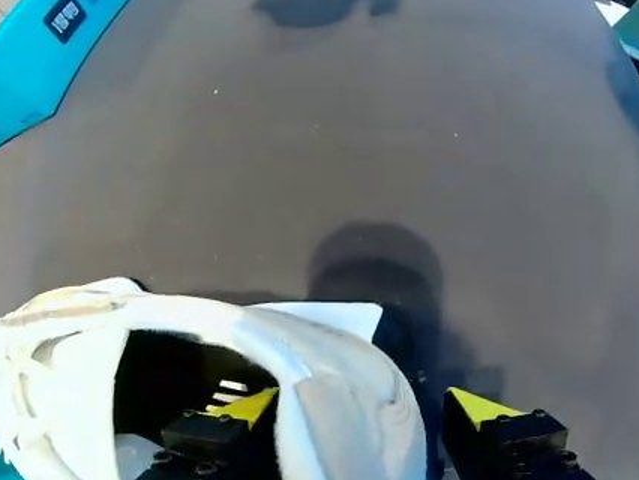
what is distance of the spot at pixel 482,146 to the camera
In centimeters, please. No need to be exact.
17 cm
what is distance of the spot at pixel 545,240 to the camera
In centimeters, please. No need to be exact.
15 cm
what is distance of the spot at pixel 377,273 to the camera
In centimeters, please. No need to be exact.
16 cm
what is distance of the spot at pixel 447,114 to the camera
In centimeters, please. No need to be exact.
18 cm
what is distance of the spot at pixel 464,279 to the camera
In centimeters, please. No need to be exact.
15 cm
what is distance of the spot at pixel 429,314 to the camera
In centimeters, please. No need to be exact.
15 cm
